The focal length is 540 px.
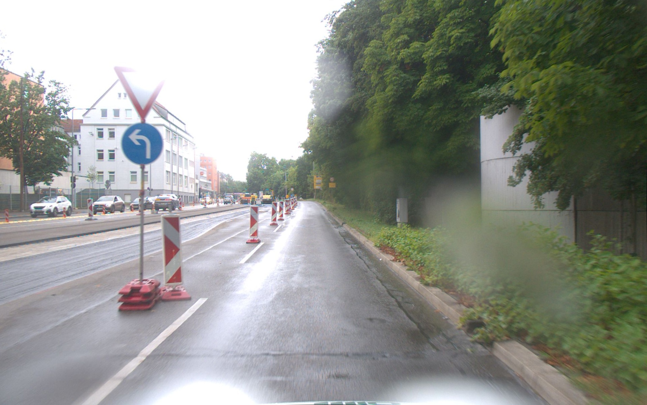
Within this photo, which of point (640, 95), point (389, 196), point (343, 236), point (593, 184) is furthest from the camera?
point (389, 196)

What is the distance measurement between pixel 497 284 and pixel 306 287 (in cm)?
391

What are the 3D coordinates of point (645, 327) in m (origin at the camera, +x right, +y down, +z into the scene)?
(2.88, 1.11, 4.94)

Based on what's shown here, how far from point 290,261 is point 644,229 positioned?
9220 millimetres

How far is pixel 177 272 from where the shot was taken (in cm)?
863

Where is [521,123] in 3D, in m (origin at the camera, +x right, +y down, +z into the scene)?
(4.62, -1.74, 13.06)

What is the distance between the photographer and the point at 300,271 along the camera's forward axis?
11384 millimetres

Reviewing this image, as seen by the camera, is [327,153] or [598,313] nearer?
[598,313]

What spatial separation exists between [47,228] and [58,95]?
118 ft

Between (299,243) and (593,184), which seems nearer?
(593,184)

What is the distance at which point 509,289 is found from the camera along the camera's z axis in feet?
21.3

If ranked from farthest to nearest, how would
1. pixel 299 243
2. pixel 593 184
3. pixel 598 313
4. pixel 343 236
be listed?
pixel 343 236, pixel 299 243, pixel 593 184, pixel 598 313

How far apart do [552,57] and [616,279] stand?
3.79 m

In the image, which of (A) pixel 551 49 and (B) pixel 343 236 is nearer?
(A) pixel 551 49

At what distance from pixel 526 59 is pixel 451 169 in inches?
442

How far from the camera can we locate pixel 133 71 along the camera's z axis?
780 cm

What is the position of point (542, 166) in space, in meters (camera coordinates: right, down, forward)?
(5.61, -0.81, 14.30)

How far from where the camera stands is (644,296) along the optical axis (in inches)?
212

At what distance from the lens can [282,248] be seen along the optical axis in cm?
1643

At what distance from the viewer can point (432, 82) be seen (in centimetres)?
1913

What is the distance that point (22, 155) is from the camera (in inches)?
2055

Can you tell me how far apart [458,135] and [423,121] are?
1659 mm

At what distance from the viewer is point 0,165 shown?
2228 inches
